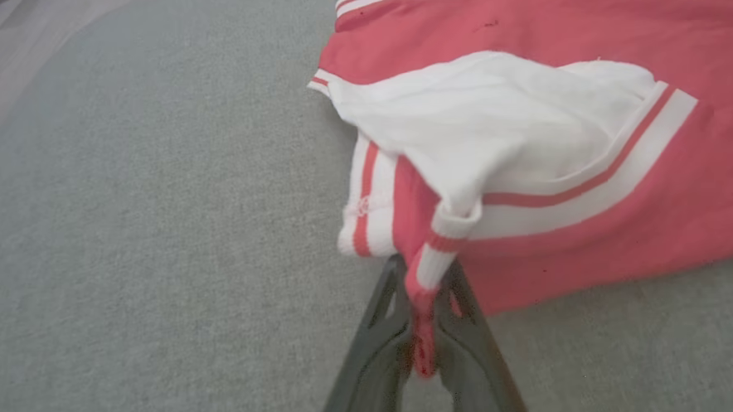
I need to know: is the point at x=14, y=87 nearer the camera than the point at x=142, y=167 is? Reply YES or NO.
NO
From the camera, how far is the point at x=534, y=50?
Approximately 21.5 cm.
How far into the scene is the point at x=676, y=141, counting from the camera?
About 14.3 cm.
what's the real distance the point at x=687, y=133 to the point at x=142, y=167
Around 25.3 cm.
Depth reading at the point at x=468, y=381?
Looks like 6.7 cm.
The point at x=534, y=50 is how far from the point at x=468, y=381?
Somewhere around 20.1 cm.
